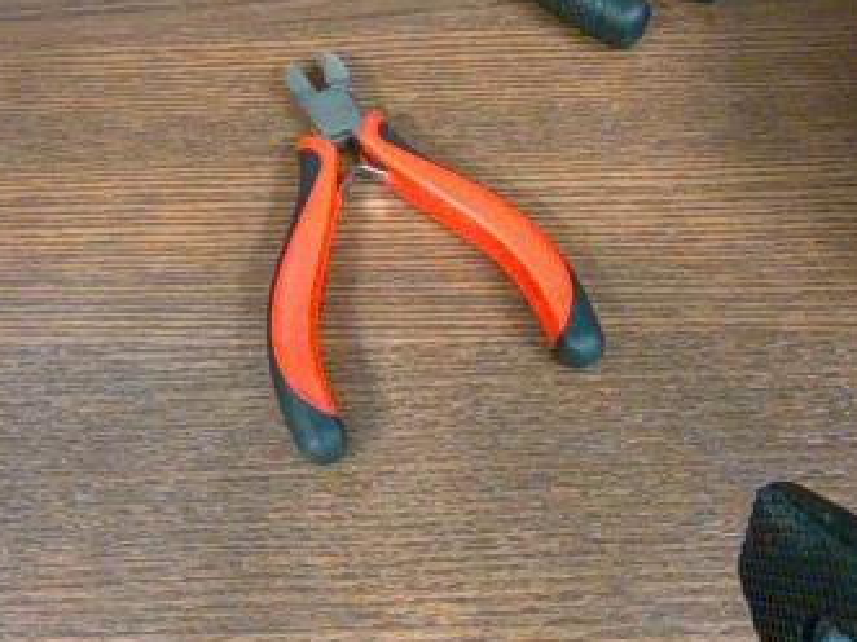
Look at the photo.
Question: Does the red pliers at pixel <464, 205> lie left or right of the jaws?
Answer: Right

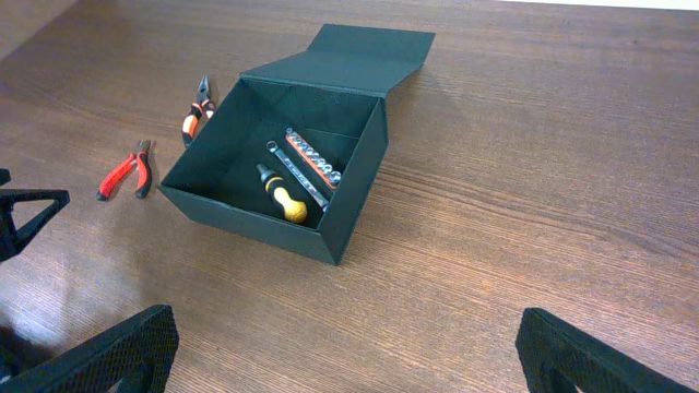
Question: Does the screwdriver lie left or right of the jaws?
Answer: Left

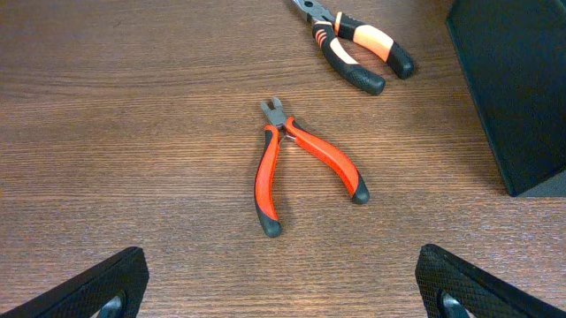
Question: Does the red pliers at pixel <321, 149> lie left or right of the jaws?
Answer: Right

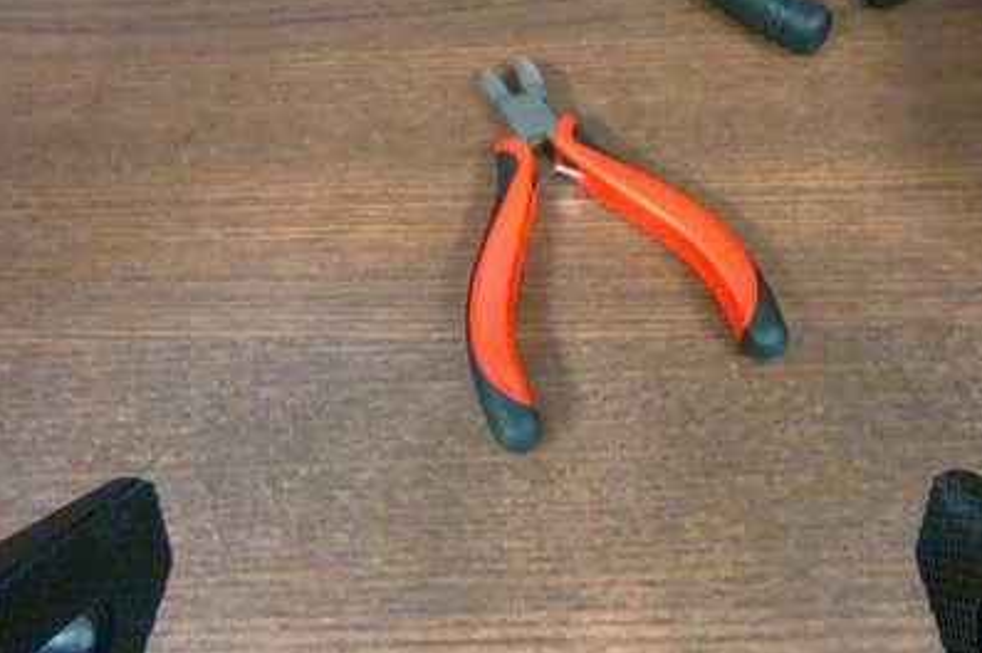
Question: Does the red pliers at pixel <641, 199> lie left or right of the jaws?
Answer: Right

